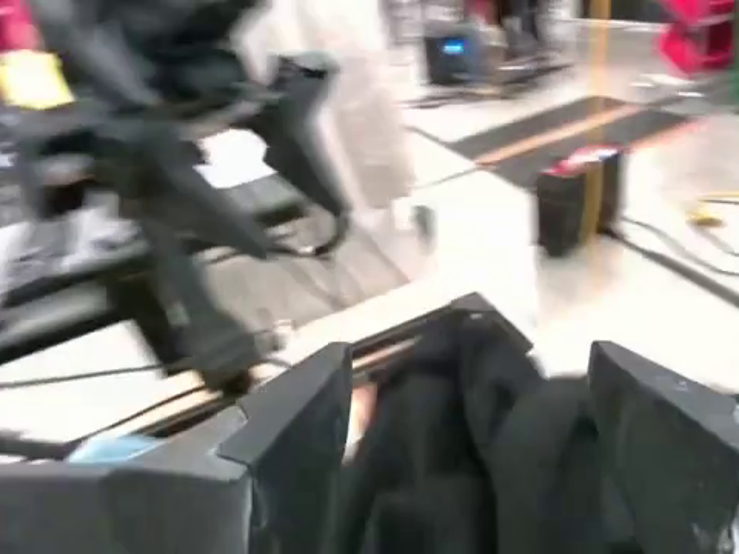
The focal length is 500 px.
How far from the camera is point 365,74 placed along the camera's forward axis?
206.1 cm

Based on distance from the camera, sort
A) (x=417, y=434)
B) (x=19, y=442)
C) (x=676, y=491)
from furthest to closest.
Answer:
1. (x=19, y=442)
2. (x=417, y=434)
3. (x=676, y=491)

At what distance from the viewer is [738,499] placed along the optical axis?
5.7cm

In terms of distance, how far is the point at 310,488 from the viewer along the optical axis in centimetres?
8.1

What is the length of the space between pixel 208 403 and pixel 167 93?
550 mm

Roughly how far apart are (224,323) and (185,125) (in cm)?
39.4

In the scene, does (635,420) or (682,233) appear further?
(682,233)

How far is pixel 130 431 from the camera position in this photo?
687 millimetres

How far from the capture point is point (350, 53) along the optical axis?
1999mm

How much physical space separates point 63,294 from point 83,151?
0.787 m

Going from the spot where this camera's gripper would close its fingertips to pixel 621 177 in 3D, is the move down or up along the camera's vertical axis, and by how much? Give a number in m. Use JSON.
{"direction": "up", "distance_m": 0.456}

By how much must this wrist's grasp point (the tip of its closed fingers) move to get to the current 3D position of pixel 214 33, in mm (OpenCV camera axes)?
(-97, -138, 142)

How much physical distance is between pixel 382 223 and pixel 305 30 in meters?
0.978

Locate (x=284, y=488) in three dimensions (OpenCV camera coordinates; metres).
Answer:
(-0.012, 0.030, 0.070)

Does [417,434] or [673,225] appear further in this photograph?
[673,225]

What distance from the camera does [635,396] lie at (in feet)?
0.261

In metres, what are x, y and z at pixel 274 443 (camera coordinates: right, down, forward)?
(-0.012, 0.022, 0.067)

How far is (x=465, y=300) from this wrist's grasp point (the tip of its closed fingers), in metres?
0.649

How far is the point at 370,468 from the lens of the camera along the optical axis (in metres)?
0.324

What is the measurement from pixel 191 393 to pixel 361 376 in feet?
0.801

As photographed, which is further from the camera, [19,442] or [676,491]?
[19,442]

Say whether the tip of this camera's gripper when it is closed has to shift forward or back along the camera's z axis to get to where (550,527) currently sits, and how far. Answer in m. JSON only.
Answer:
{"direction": "forward", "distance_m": 0.157}

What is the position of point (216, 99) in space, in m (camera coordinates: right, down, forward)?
(-0.074, -0.087, 0.250)

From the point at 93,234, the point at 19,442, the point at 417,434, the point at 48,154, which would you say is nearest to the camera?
the point at 48,154

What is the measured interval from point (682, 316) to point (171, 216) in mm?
1833

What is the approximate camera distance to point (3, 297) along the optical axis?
89.7cm

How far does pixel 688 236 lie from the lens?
6.490ft
